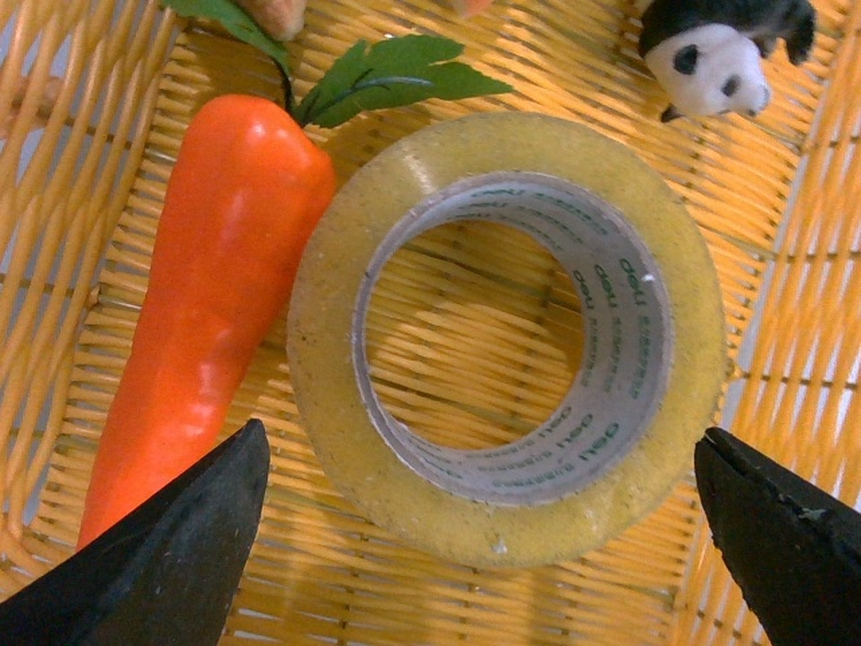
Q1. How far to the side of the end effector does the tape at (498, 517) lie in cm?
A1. 0.7cm to the right

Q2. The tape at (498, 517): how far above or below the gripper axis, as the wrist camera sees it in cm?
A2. 3.2cm down

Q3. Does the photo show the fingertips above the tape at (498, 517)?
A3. yes

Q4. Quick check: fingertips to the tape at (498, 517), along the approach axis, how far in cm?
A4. 1.0cm

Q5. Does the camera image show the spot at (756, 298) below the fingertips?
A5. no

